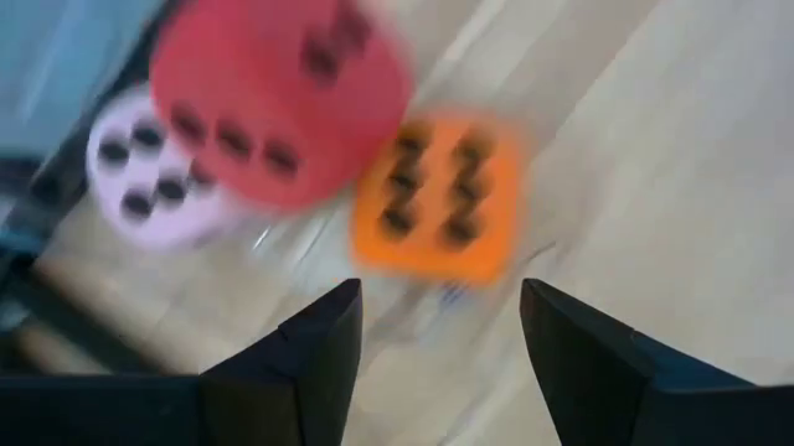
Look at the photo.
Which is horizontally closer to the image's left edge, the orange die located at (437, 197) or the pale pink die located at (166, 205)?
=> the pale pink die
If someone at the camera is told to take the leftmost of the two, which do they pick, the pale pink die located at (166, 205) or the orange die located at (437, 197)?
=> the pale pink die
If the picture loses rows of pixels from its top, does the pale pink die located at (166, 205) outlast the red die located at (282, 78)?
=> yes
